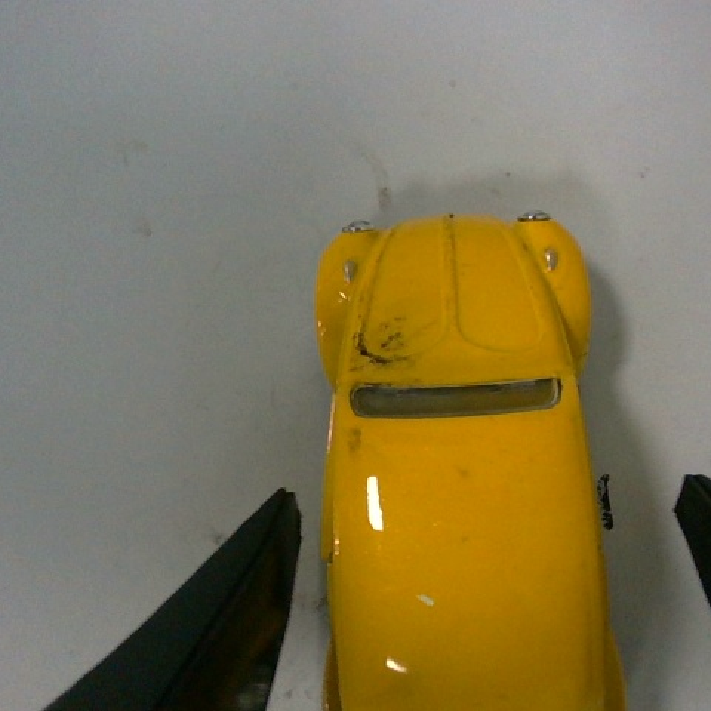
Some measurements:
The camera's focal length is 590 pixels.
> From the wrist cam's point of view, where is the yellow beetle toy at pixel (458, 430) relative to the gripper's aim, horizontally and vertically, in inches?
0.1 in left / 0.8 in up
